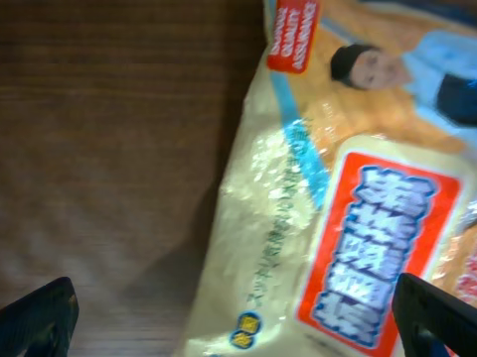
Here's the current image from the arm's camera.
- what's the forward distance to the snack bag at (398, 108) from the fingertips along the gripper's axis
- About 0.047m.
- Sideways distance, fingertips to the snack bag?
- Right: 0.061m.
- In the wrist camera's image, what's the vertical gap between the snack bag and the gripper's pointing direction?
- Up: 0.043m.
